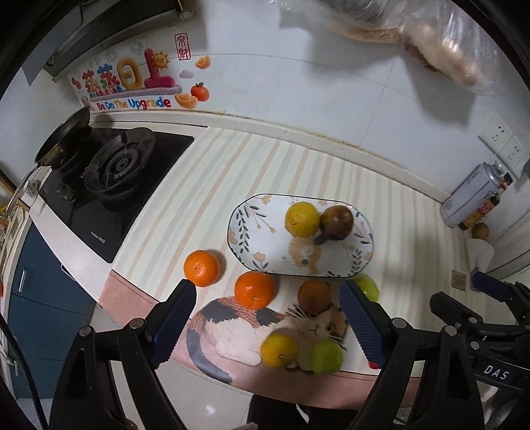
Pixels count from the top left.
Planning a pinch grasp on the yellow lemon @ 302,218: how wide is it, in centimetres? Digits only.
6.0
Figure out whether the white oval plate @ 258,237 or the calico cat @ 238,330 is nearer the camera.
calico cat
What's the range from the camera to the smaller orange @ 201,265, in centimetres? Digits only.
31.4
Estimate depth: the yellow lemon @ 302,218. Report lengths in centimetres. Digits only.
34.0
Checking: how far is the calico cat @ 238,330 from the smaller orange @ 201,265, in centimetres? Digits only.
12.9
